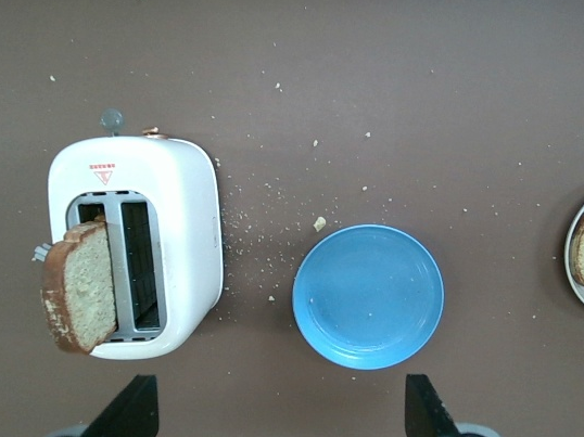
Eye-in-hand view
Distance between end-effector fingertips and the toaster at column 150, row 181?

28.4 centimeters.

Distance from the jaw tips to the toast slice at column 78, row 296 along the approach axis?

18.7 centimeters.

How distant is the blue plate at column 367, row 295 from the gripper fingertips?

41.5 centimeters.

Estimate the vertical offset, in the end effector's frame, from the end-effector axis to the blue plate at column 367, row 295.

Down: 6.9 centimeters.

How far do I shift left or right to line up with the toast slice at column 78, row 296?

Left: 18.5 centimeters.

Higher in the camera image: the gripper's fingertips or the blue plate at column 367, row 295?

The blue plate at column 367, row 295.

